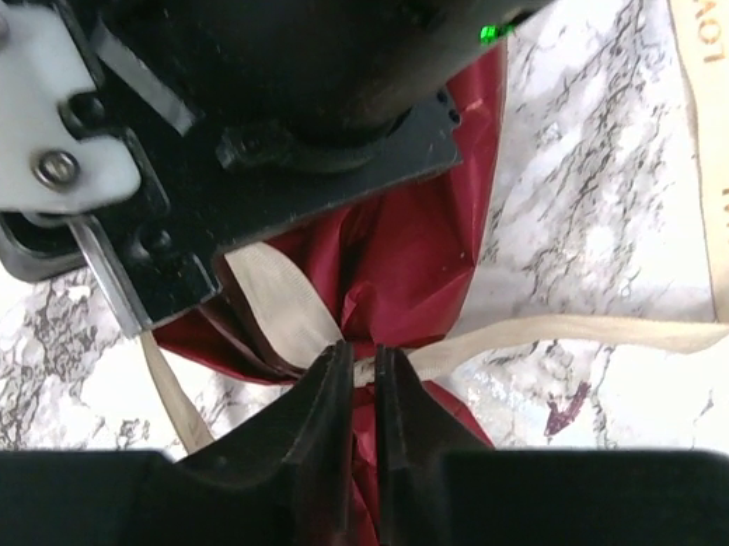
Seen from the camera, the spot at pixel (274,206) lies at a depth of 92 millimeters.
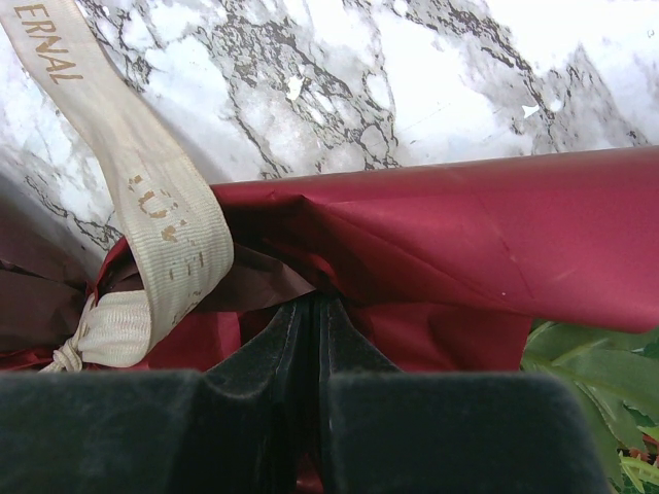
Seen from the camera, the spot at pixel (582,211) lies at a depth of 93 millimeters.
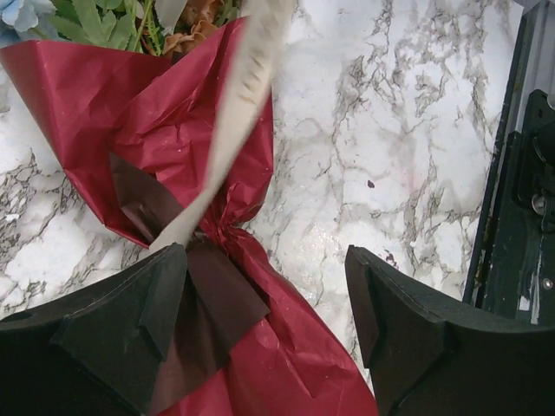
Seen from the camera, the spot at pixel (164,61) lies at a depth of 268 millimeters.
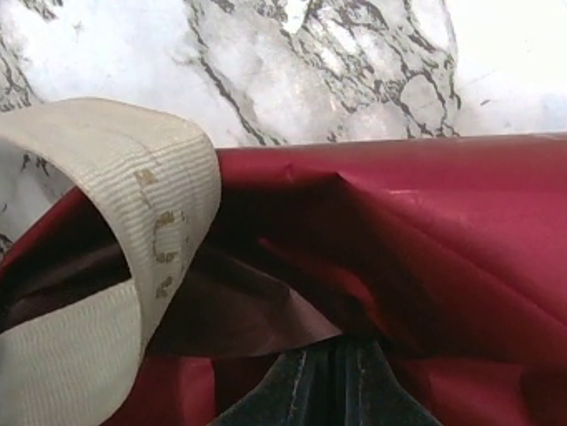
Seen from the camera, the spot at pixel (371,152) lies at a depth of 118 millimeters.
